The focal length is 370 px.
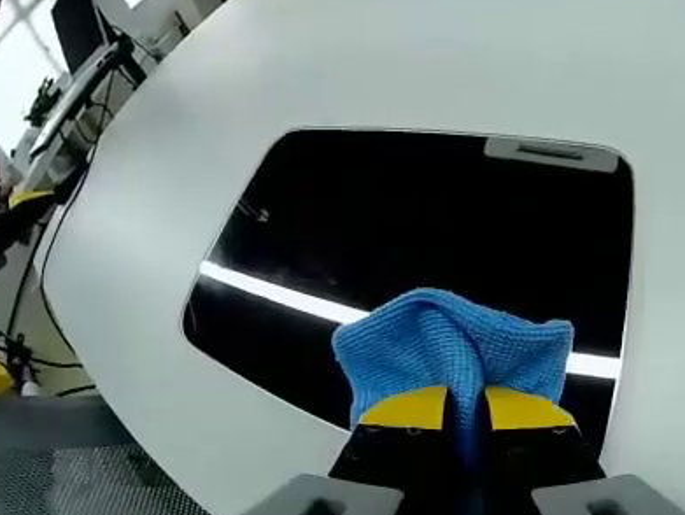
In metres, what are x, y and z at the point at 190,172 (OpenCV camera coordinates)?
(-0.136, -0.068, 0.296)

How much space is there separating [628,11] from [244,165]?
33.7 cm

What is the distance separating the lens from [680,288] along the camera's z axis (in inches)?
4.04

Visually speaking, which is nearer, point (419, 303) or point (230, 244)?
point (419, 303)

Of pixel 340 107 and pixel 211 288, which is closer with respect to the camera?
pixel 211 288

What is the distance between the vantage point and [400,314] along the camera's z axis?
0.12 m

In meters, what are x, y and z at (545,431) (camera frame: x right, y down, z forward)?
(0.047, 0.046, 0.075)

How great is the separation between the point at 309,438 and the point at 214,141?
255 millimetres

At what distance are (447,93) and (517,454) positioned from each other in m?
0.21

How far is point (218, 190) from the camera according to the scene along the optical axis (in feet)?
0.86

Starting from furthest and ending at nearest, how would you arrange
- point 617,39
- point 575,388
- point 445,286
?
point 617,39, point 445,286, point 575,388

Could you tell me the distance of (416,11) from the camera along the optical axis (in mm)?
285

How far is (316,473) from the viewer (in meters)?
0.14

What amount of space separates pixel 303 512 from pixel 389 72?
26.5 cm

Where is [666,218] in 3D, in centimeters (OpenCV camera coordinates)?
(14.1, -1.5, 11.6)

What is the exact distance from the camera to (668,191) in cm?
12.0

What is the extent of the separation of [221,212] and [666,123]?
0.28 meters

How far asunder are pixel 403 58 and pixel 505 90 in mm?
93

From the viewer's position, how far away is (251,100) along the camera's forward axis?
311 millimetres

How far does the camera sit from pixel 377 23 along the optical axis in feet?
0.98

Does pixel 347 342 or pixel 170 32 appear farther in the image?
pixel 170 32

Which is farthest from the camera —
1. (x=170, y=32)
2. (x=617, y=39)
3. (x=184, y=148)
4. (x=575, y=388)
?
(x=170, y=32)

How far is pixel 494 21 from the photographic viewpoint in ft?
0.76
